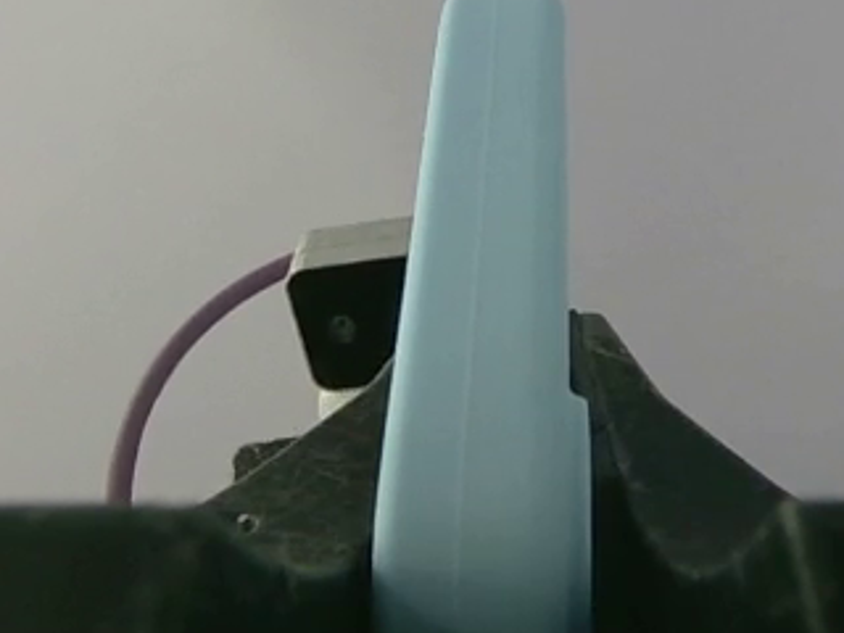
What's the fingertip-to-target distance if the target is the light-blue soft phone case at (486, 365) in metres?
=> About 0.066 m.
